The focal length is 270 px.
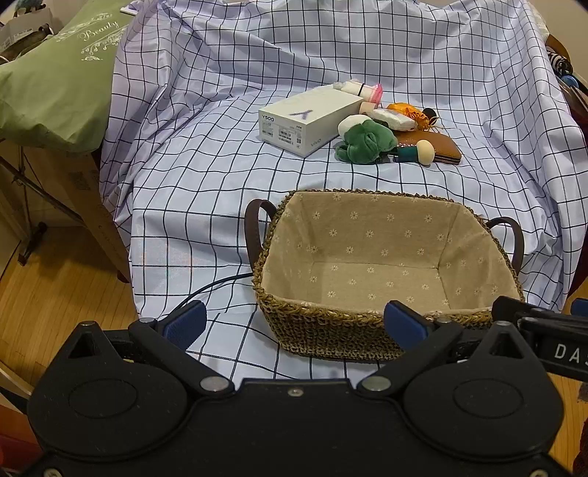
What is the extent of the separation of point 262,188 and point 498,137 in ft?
1.61

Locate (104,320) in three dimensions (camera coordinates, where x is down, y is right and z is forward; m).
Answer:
(0.298, -0.714, 0.803)

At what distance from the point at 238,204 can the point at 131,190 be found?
0.20 m

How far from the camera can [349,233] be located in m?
0.34

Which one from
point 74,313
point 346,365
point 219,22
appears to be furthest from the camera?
point 74,313

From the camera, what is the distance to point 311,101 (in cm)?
41.0

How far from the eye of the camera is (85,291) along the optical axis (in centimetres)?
87.1

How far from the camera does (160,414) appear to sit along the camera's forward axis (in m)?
0.04

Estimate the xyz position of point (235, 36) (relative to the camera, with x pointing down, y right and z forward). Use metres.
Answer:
(-0.448, -0.134, 0.470)

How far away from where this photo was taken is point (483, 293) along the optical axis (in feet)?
0.75

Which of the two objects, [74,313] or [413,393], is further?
[74,313]

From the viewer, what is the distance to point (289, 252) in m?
0.29

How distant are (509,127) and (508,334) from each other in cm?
56.6

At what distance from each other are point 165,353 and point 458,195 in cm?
39.7

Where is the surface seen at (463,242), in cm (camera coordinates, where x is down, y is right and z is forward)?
(0.3, 19.9, 28.5)

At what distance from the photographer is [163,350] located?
71mm

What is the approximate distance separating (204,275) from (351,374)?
22.1 cm

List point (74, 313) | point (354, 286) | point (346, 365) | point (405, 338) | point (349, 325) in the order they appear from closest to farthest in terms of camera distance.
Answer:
point (405, 338) < point (349, 325) < point (346, 365) < point (354, 286) < point (74, 313)

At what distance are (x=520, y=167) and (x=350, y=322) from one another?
47.4 centimetres

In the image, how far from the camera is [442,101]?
20.48 inches

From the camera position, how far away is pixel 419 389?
53mm

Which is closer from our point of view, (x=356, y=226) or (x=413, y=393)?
(x=413, y=393)

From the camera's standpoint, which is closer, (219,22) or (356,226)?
(356,226)
